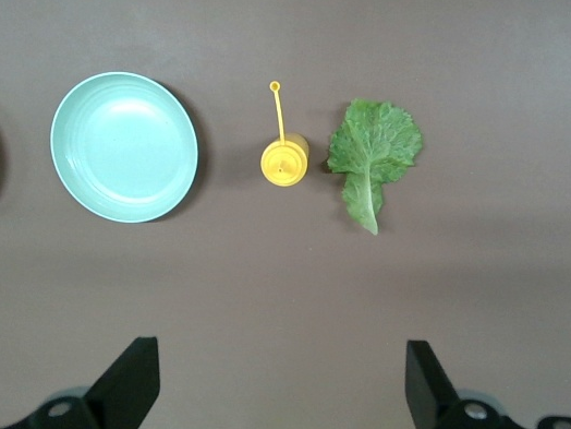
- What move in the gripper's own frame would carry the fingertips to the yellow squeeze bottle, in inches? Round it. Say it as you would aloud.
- Left by one inch, then up by three inches, then forward by eleven inches
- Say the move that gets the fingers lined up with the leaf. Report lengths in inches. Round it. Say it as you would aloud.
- Right by four inches, then up by three inches
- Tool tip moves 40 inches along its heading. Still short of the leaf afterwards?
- Nope
